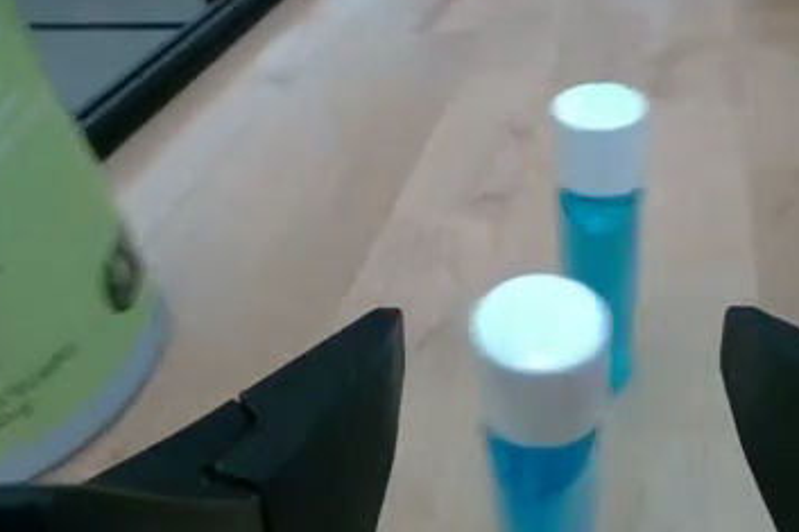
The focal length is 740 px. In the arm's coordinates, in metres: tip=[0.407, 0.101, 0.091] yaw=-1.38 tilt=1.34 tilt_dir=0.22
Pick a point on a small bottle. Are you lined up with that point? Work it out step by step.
Small bottle: at (539, 320)
Going straight down, the gripper lands at: (566, 399)
Offset right in the picture ≈ -0.003 m
Offset up in the picture ≈ 0.010 m
Picture right, in the arm's axes = (cos(yaw), sin(yaw)) = (cos(-1.38), sin(-1.38)) = (0.190, -0.982)
Picture up, in the arm's axes = (-sin(yaw), cos(yaw)) = (0.982, 0.190)
Move = offset right · picture right + offset up · picture up = -0.003 · (0.190, -0.982) + 0.010 · (0.982, 0.190) = (0.009, 0.005) m
Goal = tip + move = (0.407, 0.101) + (0.009, 0.005) = (0.416, 0.106) m
Distance to move = √(0.009² + 0.005²) = 0.010 m
Lined up (within 0.02 m)? 0.010 < 0.02, so yes
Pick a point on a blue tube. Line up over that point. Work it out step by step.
Blue tube: at (600, 218)
Going straight down, the gripper lands at: (566, 399)
Offset right in the picture ≈ 0.013 m
Offset up in the picture ≈ 0.070 m
Picture right, in the arm's axes = (cos(yaw), sin(yaw)) = (cos(-1.38), sin(-1.38)) = (0.190, -0.982)
Picture up, in the arm's axes = (-sin(yaw), cos(yaw)) = (0.982, 0.190)
Move = offset right · picture right + offset up · picture up = 0.013 · (0.190, -0.982) + 0.070 · (0.982, 0.190) = (0.071, 0.001) m
Goal = tip + move = (0.407, 0.101) + (0.071, 0.001) = (0.478, 0.102) m
Distance to move = √(0.071² + 0.001²) = 0.071 m
Lined up to begin with (within 0.02 m)? 0.071 ≥ 0.02, so no
